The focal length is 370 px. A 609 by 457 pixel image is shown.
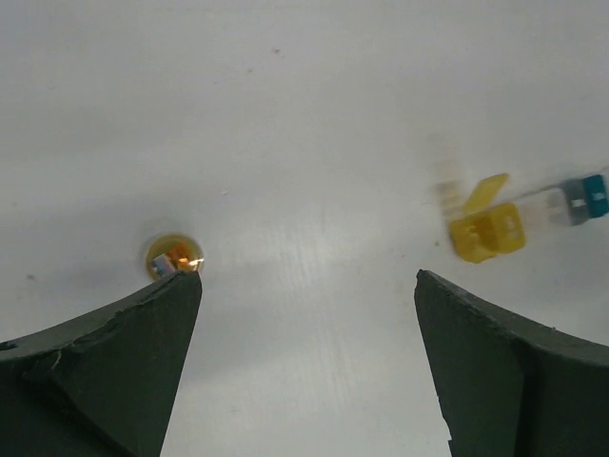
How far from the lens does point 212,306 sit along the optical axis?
26.8cm

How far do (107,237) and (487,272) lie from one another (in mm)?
314

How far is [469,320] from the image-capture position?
9.6cm

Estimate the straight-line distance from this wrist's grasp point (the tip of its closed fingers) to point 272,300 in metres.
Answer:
0.137

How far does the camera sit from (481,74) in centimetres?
34.7

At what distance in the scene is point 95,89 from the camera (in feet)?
0.832

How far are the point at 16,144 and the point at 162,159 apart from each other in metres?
0.089

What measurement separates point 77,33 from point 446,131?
0.297 metres

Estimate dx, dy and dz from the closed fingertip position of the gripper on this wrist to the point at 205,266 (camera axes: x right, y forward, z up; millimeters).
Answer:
(-72, 118, -6)

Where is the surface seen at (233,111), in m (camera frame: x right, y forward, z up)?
(-0.054, 0.279, 0.090)

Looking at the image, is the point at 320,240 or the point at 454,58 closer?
the point at 320,240

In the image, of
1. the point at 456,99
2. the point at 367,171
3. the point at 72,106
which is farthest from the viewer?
the point at 456,99

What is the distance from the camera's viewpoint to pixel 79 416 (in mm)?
72

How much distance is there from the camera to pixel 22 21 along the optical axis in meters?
0.244

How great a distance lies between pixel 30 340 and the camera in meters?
0.078

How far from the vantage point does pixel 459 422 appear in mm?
103

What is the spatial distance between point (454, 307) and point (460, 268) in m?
0.242

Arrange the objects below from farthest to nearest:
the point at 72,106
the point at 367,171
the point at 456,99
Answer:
the point at 456,99, the point at 367,171, the point at 72,106

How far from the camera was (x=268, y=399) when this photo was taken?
0.275 metres

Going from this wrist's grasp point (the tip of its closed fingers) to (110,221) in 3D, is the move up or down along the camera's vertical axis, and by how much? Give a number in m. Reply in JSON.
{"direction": "up", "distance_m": 0.025}

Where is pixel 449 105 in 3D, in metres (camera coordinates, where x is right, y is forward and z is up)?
(0.131, 0.335, 0.115)

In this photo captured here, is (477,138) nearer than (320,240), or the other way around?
(320,240)

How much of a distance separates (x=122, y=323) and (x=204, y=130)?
0.209m

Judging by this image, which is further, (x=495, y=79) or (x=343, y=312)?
(x=495, y=79)

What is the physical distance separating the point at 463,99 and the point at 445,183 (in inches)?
3.22

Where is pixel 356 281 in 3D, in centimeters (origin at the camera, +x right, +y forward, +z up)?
(4.1, 30.0, -3.9)

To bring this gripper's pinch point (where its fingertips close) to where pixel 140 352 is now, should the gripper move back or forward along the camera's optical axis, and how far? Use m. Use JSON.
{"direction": "back", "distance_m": 0.052}
